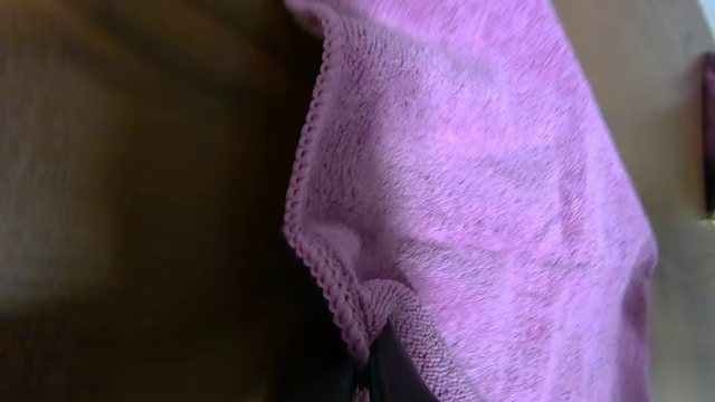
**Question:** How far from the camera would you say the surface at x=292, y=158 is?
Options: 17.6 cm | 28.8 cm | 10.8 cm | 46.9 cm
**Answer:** 10.8 cm

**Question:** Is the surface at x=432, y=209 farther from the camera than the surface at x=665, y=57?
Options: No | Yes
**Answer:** No

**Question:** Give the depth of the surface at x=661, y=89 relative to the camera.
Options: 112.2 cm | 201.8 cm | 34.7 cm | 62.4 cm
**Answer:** 34.7 cm

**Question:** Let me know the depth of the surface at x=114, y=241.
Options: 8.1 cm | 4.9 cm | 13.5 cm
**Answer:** 8.1 cm

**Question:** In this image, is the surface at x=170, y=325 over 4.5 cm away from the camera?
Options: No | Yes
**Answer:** Yes

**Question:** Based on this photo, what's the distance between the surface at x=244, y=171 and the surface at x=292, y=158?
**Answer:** 1.5 cm

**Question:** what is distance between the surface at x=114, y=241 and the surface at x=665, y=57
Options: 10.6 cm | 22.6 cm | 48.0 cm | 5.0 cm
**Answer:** 48.0 cm

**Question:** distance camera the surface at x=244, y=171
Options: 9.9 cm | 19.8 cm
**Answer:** 9.9 cm

